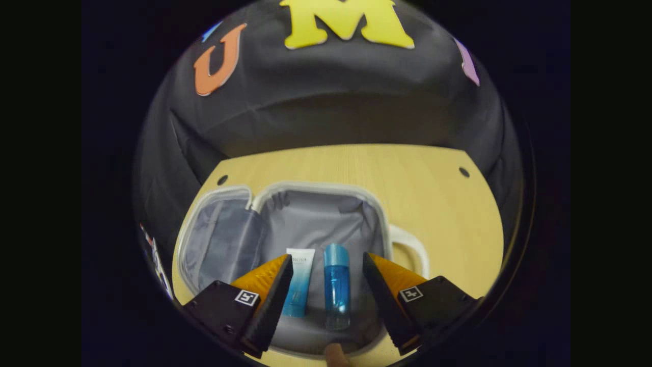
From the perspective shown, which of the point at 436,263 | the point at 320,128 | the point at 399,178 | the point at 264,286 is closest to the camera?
the point at 264,286

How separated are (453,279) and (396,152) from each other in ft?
1.303

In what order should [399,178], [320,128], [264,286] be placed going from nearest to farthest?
[264,286], [399,178], [320,128]

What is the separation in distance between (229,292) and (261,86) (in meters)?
0.531

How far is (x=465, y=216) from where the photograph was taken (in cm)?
26.1

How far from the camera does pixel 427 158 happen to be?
0.400 metres

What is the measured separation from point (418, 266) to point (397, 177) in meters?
0.237

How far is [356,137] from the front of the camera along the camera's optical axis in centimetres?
53.6

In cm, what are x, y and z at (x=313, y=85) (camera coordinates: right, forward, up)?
(-3.1, 39.0, 38.0)

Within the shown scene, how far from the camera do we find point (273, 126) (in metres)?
0.497

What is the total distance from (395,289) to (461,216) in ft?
0.999

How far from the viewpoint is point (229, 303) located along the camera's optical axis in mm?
61

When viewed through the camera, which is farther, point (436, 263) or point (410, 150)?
point (410, 150)

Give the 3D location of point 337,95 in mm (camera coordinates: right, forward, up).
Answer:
(44, 418, 358)

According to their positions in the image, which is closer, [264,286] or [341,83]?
[264,286]

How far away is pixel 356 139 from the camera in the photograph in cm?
54.5

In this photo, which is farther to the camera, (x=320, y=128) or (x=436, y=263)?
(x=320, y=128)

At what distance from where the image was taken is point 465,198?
290mm

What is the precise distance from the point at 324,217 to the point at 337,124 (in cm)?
38.1

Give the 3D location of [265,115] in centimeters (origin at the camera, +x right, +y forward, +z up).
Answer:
(-18.5, 45.3, 30.1)

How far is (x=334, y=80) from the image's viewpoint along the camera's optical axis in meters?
0.376

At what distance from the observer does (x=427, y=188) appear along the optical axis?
33.2 centimetres

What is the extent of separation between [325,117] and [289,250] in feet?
1.512
